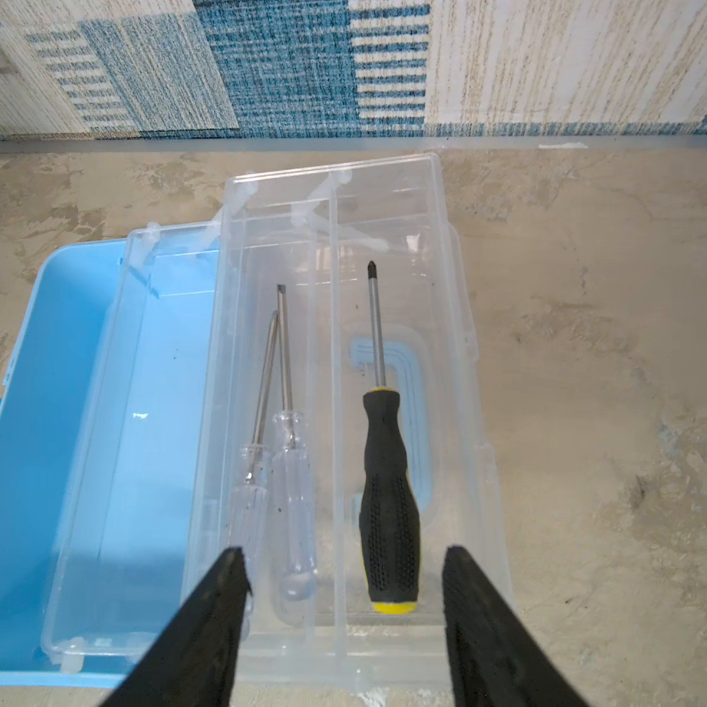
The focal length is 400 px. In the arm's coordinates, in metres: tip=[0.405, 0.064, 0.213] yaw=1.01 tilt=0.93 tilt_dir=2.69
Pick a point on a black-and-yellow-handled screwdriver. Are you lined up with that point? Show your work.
Black-and-yellow-handled screwdriver: at (387, 519)
Where the gripper would land if lowered straight down: (364, 568)
Gap right in the image ≈ 0.009 m
Gap up in the image ≈ 0.016 m
Image right, in the arm's axes = (cos(yaw), sin(yaw)) = (cos(1.01), sin(1.01)) = (0.532, 0.847)
Image up, in the arm's axes = (-sin(yaw), cos(yaw)) = (-0.847, 0.532)
Move = gap right * image right + gap up * image up = 0.009 * (0.532, 0.847) + 0.016 * (-0.847, 0.532) = (-0.009, 0.016) m
Goal = tip + move = (0.405, 0.064) + (-0.009, 0.016) = (0.396, 0.080) m
Length of the move = sqrt((-0.009)^2 + 0.016^2) = 0.018 m
Lined up (within 0.02 m)? 0.018 < 0.02, so yes
